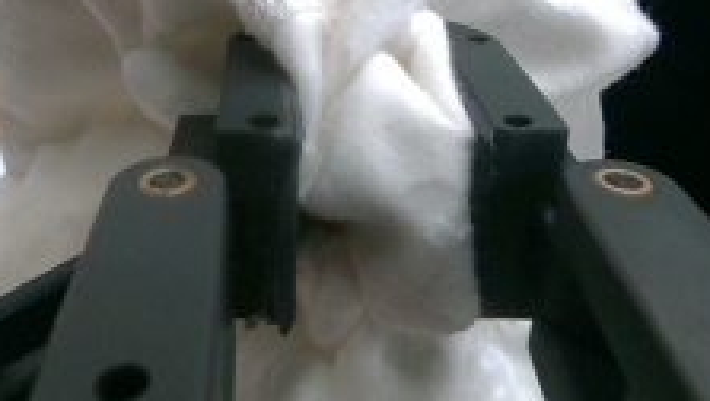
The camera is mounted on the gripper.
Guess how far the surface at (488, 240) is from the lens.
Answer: Around 9.0cm.
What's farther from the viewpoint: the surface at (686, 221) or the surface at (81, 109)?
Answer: I think the surface at (81, 109).
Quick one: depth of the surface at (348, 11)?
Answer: Roughly 9.8cm from the viewpoint.
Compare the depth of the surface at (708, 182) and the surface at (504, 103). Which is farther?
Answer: The more distant is the surface at (708, 182).
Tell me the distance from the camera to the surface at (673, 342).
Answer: 6.0cm from the camera.
